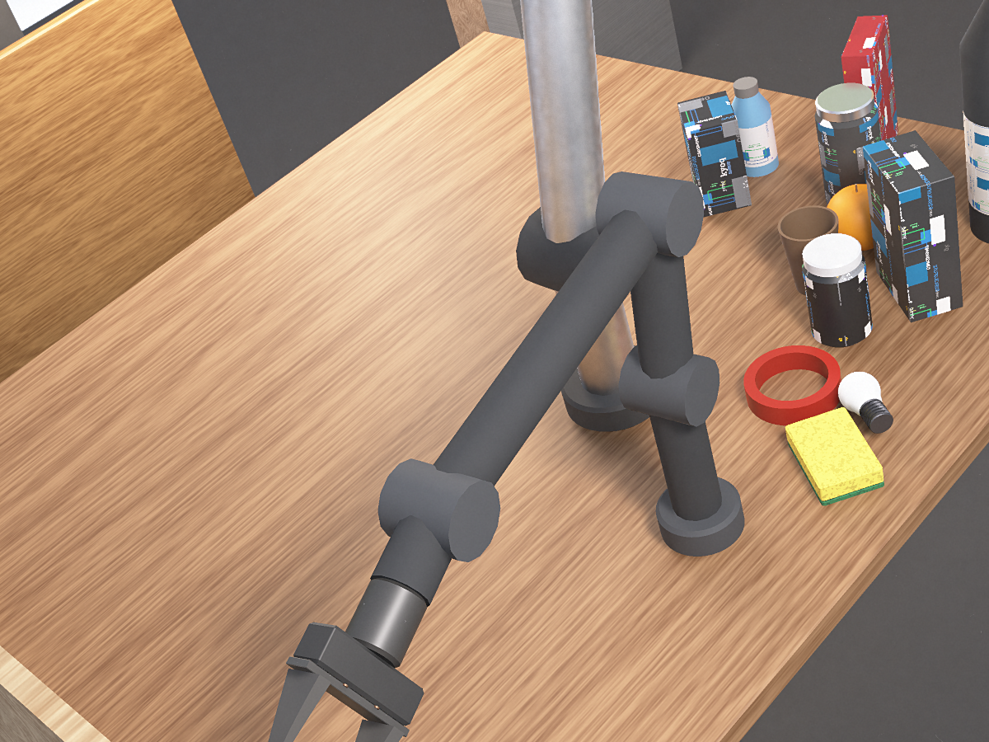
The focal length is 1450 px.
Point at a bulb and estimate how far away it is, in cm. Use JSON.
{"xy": [865, 401], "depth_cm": 144.7}
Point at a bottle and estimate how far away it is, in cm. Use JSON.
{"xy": [755, 128], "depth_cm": 180.8}
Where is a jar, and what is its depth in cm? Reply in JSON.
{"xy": [845, 133], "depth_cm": 166.4}
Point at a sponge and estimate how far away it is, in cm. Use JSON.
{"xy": [834, 456], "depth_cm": 140.8}
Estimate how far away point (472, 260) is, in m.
1.872
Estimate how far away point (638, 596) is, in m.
1.372
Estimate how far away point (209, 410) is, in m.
1.770
